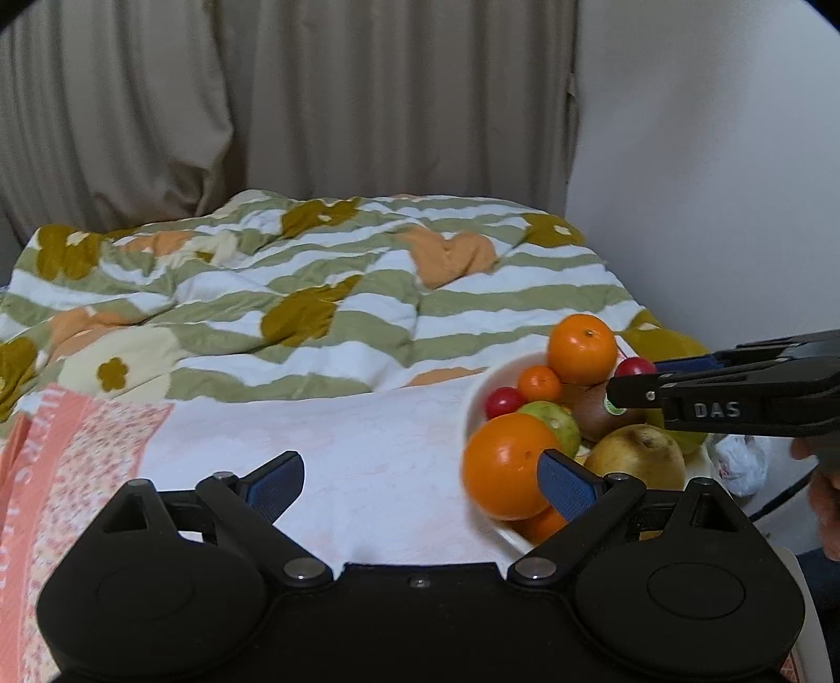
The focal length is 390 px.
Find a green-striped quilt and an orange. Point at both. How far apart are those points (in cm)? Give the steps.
Green-striped quilt: at (263, 297), depth: about 71.2 cm
Orange: at (503, 454), depth: about 19.2 cm
Difference in the image plane: about 38.9 cm
Depth difference = 71.2 - 19.2 = 52.0 cm
Distance = sqrt(difference in the image plane^2 + depth difference^2) = sqrt(38.9^2 + 52.0^2) = 64.9 cm
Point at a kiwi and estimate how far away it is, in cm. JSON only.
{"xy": [590, 413], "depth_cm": 26.7}
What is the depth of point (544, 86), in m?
1.018
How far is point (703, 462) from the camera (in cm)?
23.5
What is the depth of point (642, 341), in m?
0.527
